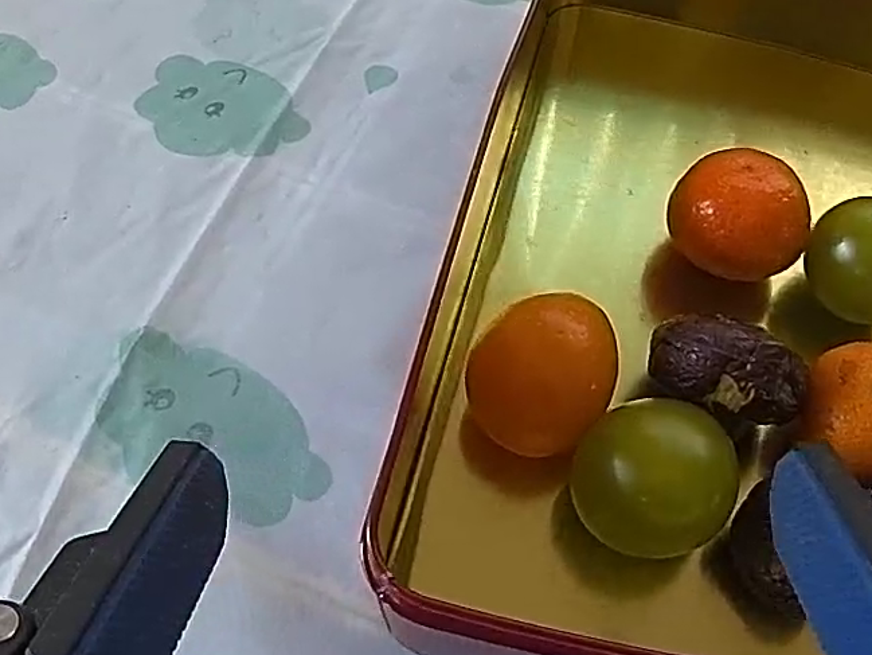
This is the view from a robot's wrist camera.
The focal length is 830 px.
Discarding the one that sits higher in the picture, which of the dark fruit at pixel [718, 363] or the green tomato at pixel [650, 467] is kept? The green tomato
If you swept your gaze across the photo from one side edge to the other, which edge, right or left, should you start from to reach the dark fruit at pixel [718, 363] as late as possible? Left
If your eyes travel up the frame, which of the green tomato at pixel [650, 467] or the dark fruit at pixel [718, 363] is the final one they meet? The dark fruit
